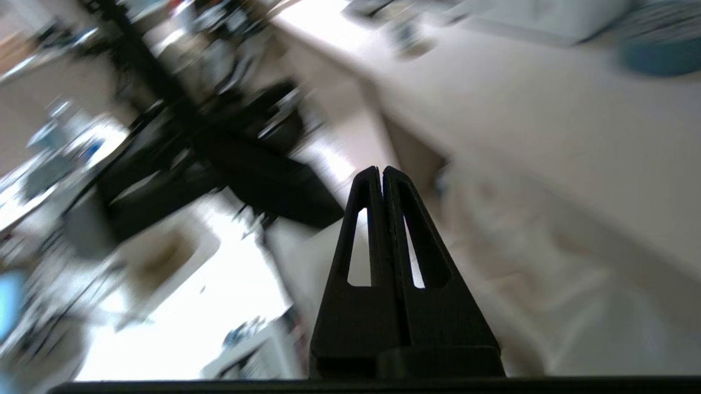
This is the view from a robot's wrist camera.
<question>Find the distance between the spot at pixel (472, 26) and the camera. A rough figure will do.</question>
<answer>Approx. 81 centimetres</answer>
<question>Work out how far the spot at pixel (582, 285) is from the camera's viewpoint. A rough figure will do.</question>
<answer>Approx. 69 centimetres</answer>
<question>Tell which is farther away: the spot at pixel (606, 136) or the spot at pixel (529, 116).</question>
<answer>The spot at pixel (529, 116)</answer>
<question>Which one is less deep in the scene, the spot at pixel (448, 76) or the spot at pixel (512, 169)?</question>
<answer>The spot at pixel (512, 169)</answer>
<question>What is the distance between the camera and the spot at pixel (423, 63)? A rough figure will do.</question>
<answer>Approx. 78 centimetres</answer>
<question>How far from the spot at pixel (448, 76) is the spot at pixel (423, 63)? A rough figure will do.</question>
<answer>Approx. 11 centimetres</answer>
